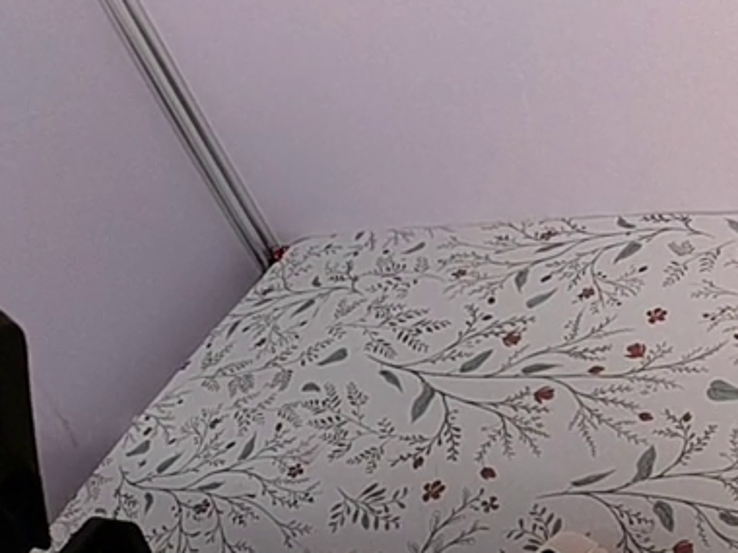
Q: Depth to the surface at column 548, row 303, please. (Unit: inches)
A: That's 21.1 in.
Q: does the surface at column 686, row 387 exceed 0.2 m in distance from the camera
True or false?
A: true
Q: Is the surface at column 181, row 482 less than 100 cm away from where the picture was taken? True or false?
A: true
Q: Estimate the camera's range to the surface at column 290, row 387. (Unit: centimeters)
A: Depth: 60.3 cm.
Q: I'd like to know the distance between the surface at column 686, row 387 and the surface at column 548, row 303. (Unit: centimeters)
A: Estimated: 15.8 cm.
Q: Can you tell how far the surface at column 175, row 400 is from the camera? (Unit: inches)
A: The surface at column 175, row 400 sits about 26.8 in away.
